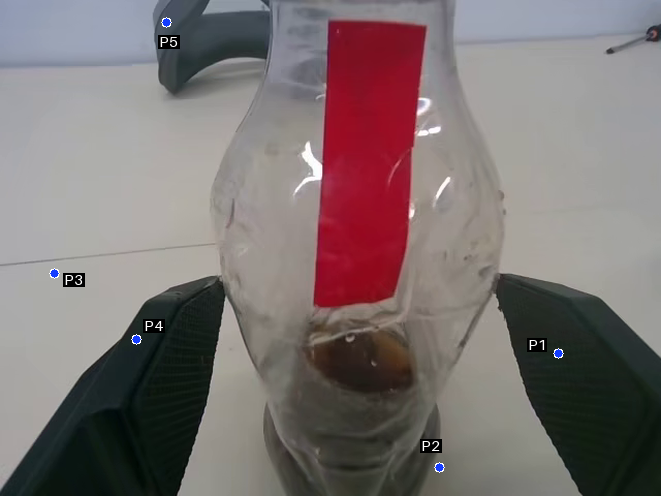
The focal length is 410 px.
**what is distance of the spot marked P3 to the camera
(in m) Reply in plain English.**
The z-distance from the camera to the spot marked P3 is 0.199m.

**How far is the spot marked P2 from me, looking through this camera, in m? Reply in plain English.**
In camera coordinates, the spot marked P2 has a depth of 0.114m.

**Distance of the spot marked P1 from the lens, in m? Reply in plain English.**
The range from the camera to the spot marked P1 is 0.076m.

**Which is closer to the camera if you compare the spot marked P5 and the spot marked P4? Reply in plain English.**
Checking the spot marked P5 against the spot marked P4, the one with less depth is the spot marked P4.

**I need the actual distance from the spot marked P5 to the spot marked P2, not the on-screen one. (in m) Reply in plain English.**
The 3D distance between the spot marked P5 and the spot marked P2 comes to 0.420m.

